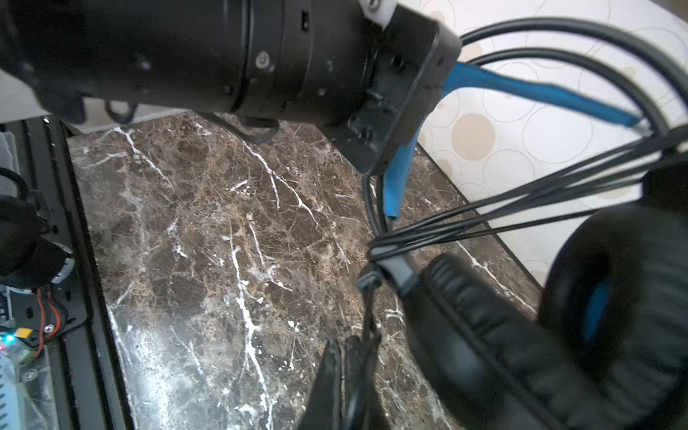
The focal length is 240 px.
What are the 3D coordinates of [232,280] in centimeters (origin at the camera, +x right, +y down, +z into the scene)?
(-18.7, 10.8, 40.5)

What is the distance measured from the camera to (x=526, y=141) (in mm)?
489

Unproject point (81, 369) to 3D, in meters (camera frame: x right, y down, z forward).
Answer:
(-0.346, 0.194, 0.318)

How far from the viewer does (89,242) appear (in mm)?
394

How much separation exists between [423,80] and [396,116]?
0.017 metres

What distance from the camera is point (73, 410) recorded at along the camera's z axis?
0.301m

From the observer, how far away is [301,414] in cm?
34.4

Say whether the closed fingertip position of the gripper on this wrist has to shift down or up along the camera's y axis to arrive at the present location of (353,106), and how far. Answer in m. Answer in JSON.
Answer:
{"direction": "up", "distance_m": 0.099}

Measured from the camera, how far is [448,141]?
0.625 meters

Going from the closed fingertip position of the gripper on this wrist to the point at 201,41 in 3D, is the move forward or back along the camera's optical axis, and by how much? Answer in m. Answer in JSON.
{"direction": "back", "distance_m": 0.021}

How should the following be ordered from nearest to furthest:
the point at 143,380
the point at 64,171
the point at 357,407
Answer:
the point at 357,407, the point at 143,380, the point at 64,171

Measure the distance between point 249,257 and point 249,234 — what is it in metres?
0.042

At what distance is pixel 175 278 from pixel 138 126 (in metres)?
0.333

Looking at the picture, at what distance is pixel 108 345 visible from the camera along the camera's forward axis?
0.333 m

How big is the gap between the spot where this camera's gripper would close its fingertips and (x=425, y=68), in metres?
0.110

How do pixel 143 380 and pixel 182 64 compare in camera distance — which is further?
pixel 143 380

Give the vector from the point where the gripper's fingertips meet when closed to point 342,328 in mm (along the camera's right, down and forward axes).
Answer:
(-2, 133, 312)

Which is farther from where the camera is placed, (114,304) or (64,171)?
(64,171)

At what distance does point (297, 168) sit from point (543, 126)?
494mm

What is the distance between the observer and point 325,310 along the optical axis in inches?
16.32

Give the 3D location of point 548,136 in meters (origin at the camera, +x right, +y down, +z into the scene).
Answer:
(0.386, -0.135, 0.456)

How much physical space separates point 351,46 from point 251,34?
4.1cm

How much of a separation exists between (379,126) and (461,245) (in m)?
0.503

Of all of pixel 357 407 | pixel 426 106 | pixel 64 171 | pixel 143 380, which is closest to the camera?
pixel 357 407

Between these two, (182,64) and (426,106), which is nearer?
(182,64)

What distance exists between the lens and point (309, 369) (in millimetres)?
370

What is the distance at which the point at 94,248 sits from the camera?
38.6 centimetres
